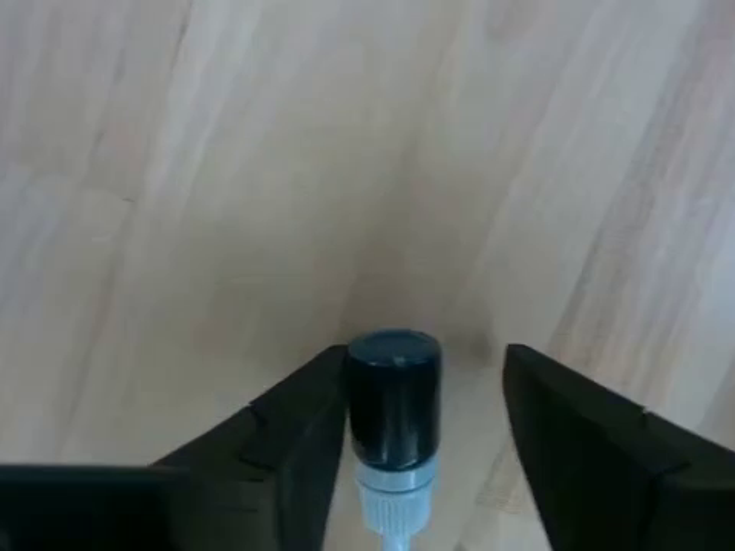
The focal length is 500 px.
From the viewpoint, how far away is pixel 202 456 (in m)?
0.060

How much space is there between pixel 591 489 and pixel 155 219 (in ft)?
0.287

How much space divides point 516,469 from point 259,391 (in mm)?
63

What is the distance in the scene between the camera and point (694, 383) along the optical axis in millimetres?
119

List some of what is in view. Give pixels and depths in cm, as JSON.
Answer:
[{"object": "small food coloring bottle", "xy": [392, 397], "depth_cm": 9.0}]

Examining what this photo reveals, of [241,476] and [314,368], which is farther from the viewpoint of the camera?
[314,368]

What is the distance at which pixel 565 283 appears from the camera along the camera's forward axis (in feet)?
0.359

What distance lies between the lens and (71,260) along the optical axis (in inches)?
3.77

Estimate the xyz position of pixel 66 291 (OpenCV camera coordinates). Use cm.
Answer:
(-5.9, 0.3, 9.7)

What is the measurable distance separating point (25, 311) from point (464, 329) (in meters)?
0.090

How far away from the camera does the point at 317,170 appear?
0.323 ft

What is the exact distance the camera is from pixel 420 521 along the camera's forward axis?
0.328ft

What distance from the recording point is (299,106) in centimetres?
9.6

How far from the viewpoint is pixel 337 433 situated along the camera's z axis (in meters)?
0.097

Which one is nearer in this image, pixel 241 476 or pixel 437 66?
pixel 241 476

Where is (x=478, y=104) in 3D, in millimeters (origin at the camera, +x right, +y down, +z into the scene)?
(22, -34, 100)

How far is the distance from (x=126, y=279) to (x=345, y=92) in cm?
5.7

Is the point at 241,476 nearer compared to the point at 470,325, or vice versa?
the point at 241,476
